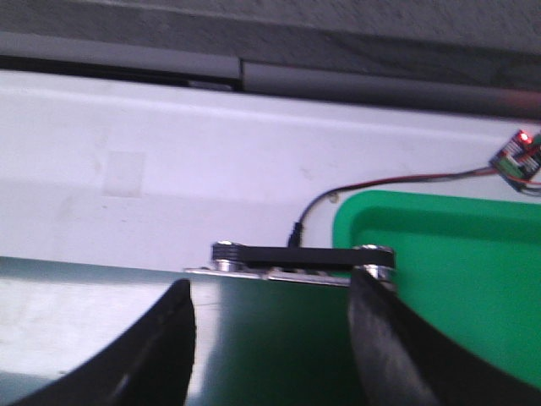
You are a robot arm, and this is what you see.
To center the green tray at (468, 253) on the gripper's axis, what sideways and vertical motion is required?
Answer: Go 155 millimetres right and 91 millimetres down.
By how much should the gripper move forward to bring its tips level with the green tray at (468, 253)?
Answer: I'd say 198 millimetres.
